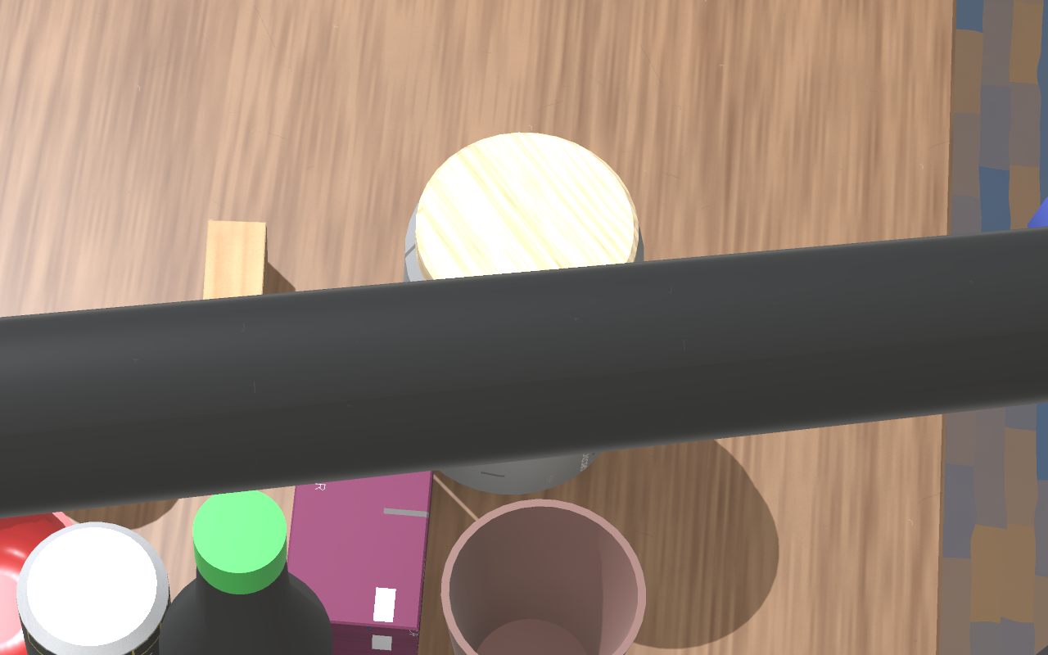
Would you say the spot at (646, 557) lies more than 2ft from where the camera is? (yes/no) yes
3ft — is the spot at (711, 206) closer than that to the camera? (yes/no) no
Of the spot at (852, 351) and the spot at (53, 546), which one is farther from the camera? spot at (53, 546)
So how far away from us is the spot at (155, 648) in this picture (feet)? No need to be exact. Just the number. 4
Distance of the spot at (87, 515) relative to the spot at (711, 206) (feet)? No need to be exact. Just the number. 1
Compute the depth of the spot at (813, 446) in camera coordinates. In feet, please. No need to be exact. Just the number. 4
